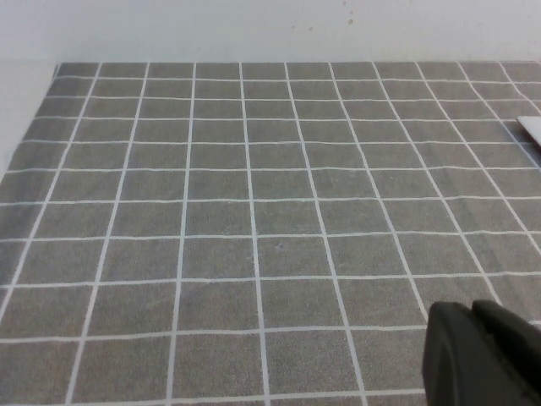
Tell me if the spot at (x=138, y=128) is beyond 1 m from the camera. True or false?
False.

